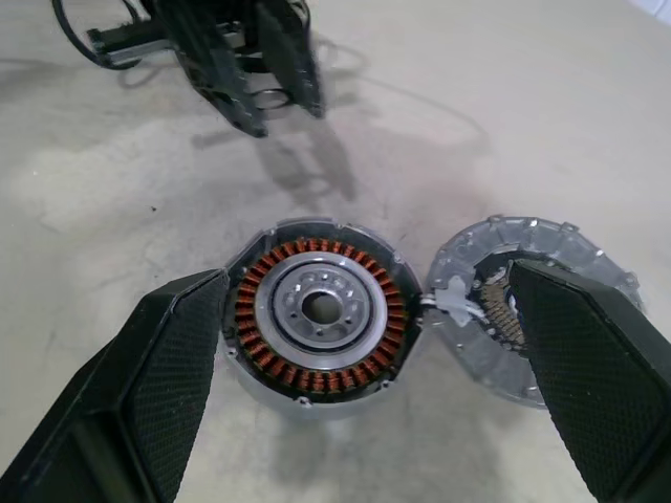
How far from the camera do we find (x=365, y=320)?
0.187 meters

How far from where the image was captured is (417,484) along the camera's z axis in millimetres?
169

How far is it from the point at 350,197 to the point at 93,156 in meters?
0.154

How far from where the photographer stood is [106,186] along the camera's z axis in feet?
0.759

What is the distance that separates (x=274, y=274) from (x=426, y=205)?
11.6cm

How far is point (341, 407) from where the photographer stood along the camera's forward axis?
0.563 ft

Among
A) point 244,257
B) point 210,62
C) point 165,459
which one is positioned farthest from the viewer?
point 244,257

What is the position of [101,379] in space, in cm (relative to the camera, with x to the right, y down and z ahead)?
(-3.3, 1.9, 6.0)

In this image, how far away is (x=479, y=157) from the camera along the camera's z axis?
0.961 ft

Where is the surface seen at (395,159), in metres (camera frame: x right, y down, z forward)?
(0.045, -0.061, 0.280)

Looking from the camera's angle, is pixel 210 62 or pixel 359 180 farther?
pixel 359 180

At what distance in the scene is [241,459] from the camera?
0.537 ft

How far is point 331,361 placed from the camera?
17.9cm

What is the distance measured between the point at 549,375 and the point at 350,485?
4.39 inches

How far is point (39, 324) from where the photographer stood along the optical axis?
0.600 ft

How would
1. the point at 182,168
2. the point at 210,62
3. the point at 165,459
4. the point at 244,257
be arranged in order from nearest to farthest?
the point at 165,459 → the point at 210,62 → the point at 244,257 → the point at 182,168

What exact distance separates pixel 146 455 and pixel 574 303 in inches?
3.06

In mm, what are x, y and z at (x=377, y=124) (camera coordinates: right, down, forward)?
(35, -91, 299)

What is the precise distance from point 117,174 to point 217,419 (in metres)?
0.153

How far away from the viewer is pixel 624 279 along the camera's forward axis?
0.185 meters

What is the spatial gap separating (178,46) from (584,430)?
0.176 metres

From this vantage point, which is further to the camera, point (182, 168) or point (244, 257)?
point (182, 168)
